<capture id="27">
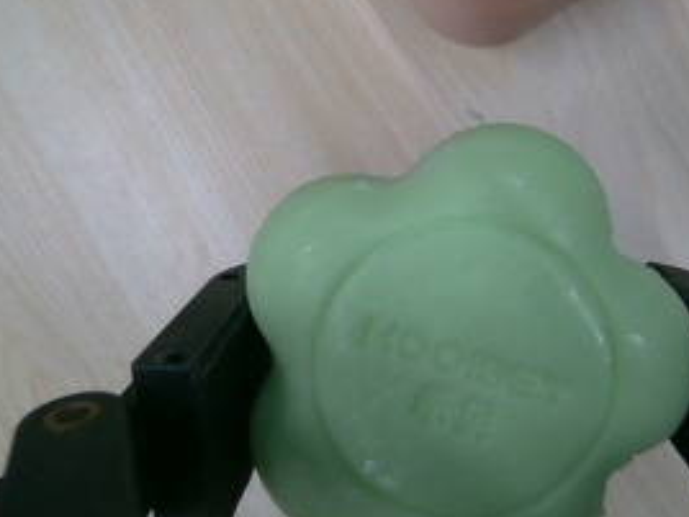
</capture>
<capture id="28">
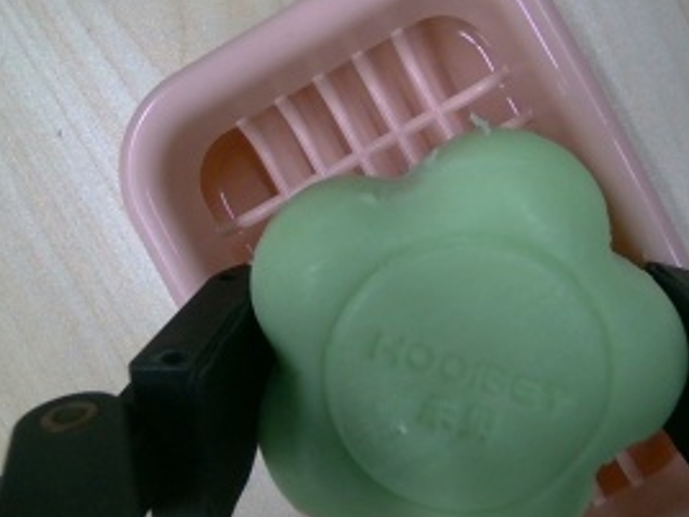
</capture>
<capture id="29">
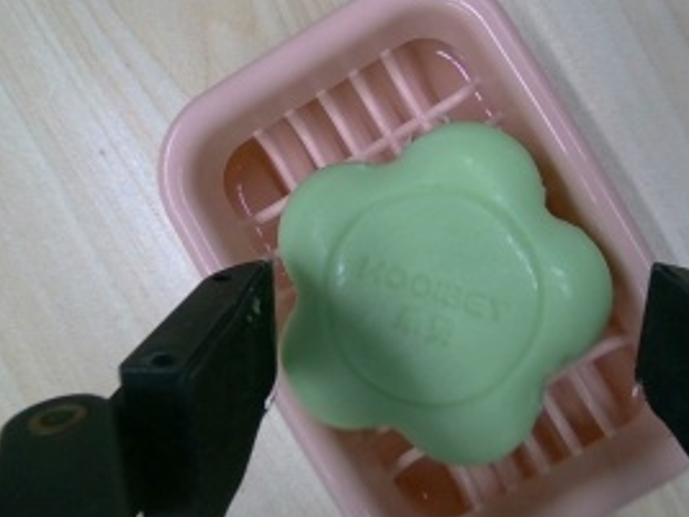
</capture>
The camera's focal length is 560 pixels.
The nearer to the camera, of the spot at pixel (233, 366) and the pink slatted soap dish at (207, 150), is the spot at pixel (233, 366).
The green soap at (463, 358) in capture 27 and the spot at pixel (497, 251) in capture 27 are 12 millimetres apart.
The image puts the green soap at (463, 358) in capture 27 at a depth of 61 millimetres.
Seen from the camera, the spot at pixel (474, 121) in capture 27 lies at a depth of 158 millimetres.
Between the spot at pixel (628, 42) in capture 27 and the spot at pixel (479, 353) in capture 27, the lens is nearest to the spot at pixel (479, 353) in capture 27.
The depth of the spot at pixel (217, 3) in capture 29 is 159 millimetres.
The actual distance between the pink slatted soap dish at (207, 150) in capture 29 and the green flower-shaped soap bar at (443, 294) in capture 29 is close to 64 millimetres.
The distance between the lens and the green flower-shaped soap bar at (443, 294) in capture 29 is 97 millimetres.
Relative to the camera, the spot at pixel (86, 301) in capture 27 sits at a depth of 173 millimetres.
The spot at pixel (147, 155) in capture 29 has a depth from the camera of 164 millimetres.
